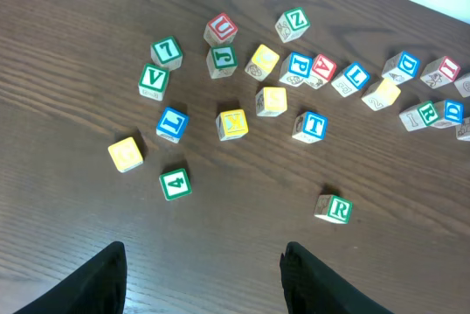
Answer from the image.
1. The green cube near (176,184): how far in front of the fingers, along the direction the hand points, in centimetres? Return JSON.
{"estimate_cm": 20.8}
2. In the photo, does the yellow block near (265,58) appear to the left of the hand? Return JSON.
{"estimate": false}
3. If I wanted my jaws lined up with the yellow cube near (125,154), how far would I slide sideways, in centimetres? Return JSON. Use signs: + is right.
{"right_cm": -8.6}
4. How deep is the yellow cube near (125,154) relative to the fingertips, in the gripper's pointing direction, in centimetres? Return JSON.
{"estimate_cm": 21.9}
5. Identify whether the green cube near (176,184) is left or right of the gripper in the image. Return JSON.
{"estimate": "left"}
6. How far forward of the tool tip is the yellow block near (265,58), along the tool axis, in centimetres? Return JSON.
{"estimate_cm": 31.4}
